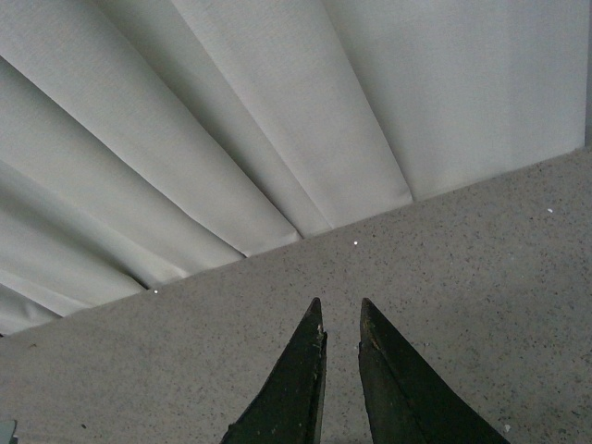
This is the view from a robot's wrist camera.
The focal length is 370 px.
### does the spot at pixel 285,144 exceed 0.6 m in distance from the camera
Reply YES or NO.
NO

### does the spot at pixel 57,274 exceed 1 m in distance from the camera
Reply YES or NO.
NO

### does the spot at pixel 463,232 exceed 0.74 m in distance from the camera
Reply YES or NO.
NO

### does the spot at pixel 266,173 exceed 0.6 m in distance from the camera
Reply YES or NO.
NO

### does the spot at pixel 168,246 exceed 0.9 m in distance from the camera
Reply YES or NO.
NO

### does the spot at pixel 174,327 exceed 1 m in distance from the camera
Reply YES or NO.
NO

